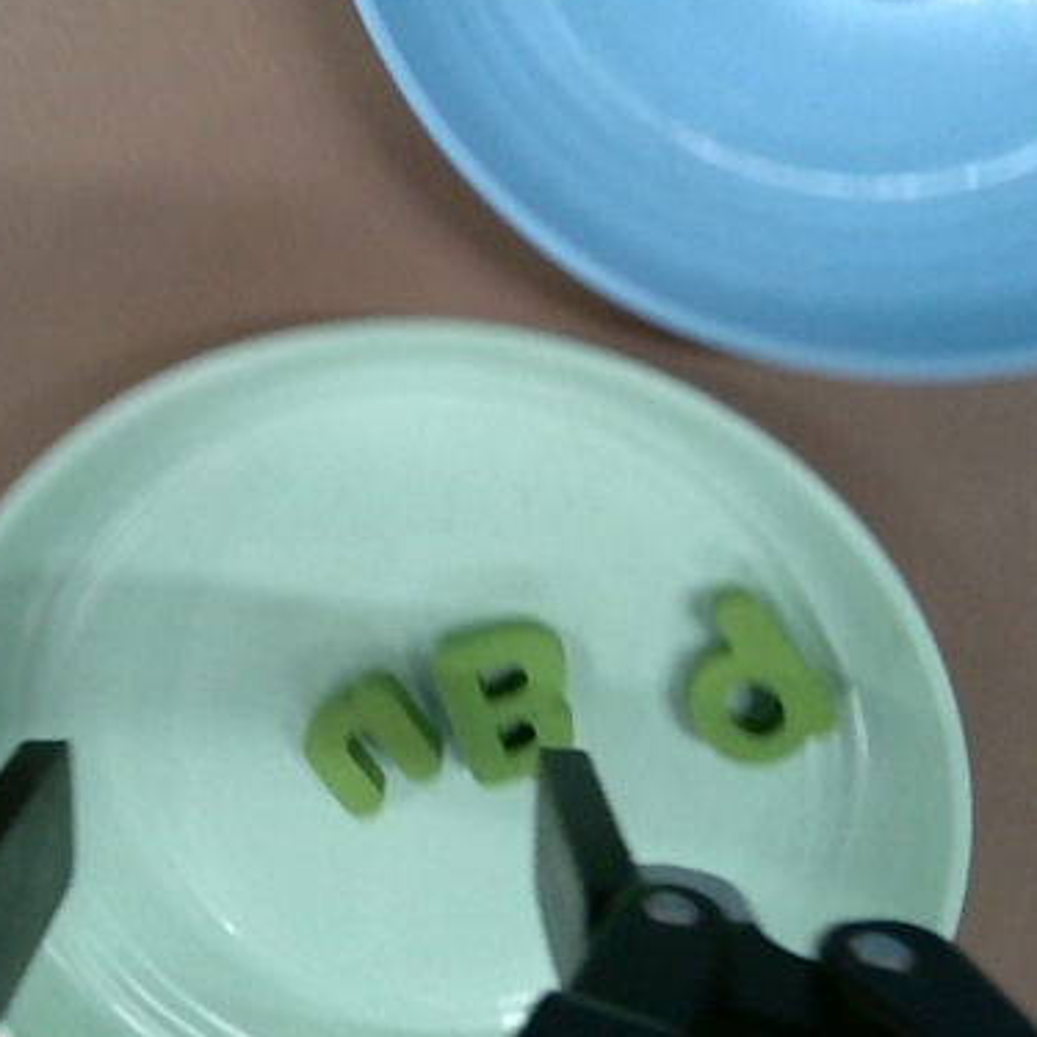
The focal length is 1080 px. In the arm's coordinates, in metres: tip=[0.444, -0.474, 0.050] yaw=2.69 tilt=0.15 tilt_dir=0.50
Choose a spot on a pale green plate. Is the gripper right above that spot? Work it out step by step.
Pale green plate: pixel (308, 488)
Spot straight below the gripper: (343, 668)
Gap right in the picture ≈ -0.005 m
Gap up in the picture ≈ 0.039 m
Picture right, in the arm's axes = (cos(yaw), sin(yaw)) = (cos(2.69), sin(2.69)) = (-0.900, 0.436)
Picture up, in the arm's axes = (-sin(yaw), cos(yaw)) = (-0.436, -0.900)
Move = gap right × picture right + gap up × picture up = -0.005 × (-0.900, 0.436) + 0.039 × (-0.436, -0.900) = (-0.013, -0.037) m
New position = tip + move = (0.444, -0.474) + (-0.013, -0.037) = (0.431, -0.511) m
Length of the move = √((-0.013)² + (-0.037)²) = 0.039 m
Lined up (within 0.02 m)? 0.039 ≥ 0.02, so no
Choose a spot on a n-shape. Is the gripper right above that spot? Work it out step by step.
N-shape: pixel (377, 745)
Spot straight below the gripper: (343, 668)
Gap right in the picture ≈ 0.007 m
Gap up in the picture ≈ -0.017 m
Picture right, in the arm's axes = (cos(yaw), sin(yaw)) = (cos(2.69), sin(2.69)) = (-0.900, 0.436)
Picture up, in the arm's axes = (-sin(yaw), cos(yaw)) = (-0.436, -0.900)
Move = gap right × picture right + gap up × picture up = 0.007 × (-0.900, 0.436) + (-0.017) × (-0.436, -0.900) = (0.001, 0.018) m
New position = tip + move = (0.444, -0.474) + (0.001, 0.018) = (0.445, -0.456) m
Length of the move = √(0.001² + 0.018²) = 0.018 m
Lined up (within 0.02 m)? 0.018 < 0.02, so yes
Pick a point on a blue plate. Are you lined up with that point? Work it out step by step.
Blue plate: pixel (582, 103)
Spot straight below the gripper: (343, 668)
Gap right in the picture ≈ 0.046 m
Gap up in the picture ≈ 0.108 m
Picture right, in the arm's axes = (cos(yaw), sin(yaw)) = (cos(2.69), sin(2.69)) = (-0.900, 0.436)
Picture up, in the arm's axes = (-sin(yaw), cos(yaw)) = (-0.436, -0.900)
Move = gap right × picture right + gap up × picture up = 0.046 × (-0.900, 0.436) + 0.108 × (-0.436, -0.900) = (-0.088, -0.077) m
New position = tip + move = (0.444, -0.474) + (-0.088, -0.077) = (0.356, -0.551) m
Length of the move = √((-0.088)² + (-0.077)²) = 0.117 m
Lined up (within 0.02 m)? 0.117 ≥ 0.02, so no
